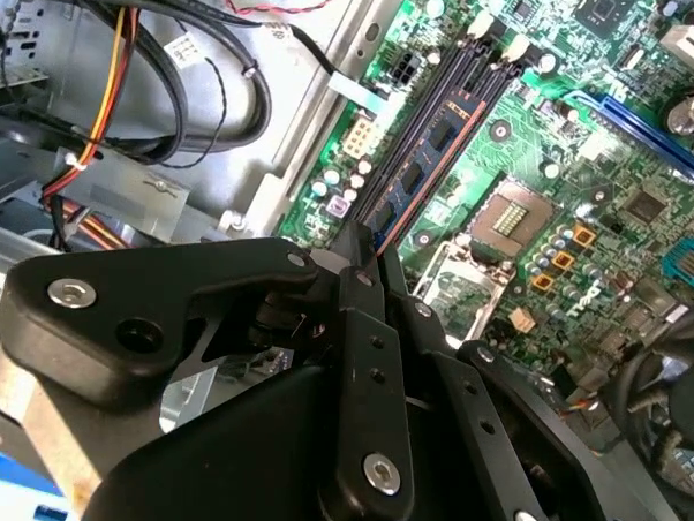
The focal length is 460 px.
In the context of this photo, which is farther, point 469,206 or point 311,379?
point 469,206

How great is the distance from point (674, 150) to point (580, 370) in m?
0.150

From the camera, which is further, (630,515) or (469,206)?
(469,206)

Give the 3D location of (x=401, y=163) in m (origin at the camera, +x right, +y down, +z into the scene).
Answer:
(0.030, -0.053, 0.251)

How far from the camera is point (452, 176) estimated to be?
26.2 cm

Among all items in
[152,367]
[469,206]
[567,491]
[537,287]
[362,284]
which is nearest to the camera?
[152,367]

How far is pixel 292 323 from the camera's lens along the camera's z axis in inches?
4.28

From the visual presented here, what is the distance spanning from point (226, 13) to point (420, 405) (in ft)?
0.672

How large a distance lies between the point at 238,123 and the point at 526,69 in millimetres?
158

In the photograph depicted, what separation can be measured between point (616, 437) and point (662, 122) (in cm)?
18.6

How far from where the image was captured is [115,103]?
192 millimetres

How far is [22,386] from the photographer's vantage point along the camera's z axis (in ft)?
0.215

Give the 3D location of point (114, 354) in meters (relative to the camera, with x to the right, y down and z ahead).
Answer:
(-0.032, 0.013, 0.062)

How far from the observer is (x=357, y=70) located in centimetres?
24.3

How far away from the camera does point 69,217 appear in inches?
8.76

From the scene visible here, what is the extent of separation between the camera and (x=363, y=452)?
0.063 meters

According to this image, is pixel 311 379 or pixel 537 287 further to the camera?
pixel 537 287

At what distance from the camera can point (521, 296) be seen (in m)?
0.302

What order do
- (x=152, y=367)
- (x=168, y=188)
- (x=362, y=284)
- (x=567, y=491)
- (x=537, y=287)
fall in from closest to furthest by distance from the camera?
(x=152, y=367)
(x=567, y=491)
(x=362, y=284)
(x=168, y=188)
(x=537, y=287)

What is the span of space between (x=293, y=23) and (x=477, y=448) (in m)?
0.227

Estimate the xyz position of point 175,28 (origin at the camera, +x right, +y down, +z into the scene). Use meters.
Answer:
(-0.086, -0.117, 0.229)

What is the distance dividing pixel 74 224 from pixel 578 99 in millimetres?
257

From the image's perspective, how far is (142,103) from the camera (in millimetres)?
250
